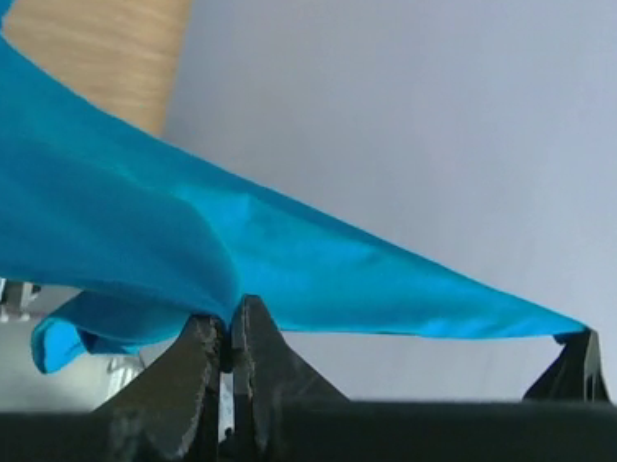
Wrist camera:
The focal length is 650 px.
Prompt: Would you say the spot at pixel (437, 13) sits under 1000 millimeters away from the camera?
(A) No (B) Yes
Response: (B) Yes

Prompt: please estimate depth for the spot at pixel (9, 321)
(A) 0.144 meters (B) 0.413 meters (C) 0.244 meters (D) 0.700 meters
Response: (D) 0.700 meters

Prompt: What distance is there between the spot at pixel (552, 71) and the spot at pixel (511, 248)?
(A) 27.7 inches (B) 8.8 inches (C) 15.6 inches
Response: (B) 8.8 inches

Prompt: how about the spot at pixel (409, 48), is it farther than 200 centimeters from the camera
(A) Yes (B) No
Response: (B) No

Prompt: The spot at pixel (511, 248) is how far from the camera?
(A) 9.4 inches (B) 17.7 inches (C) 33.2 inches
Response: (C) 33.2 inches

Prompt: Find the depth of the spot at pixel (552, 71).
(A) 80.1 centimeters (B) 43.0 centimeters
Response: (A) 80.1 centimeters

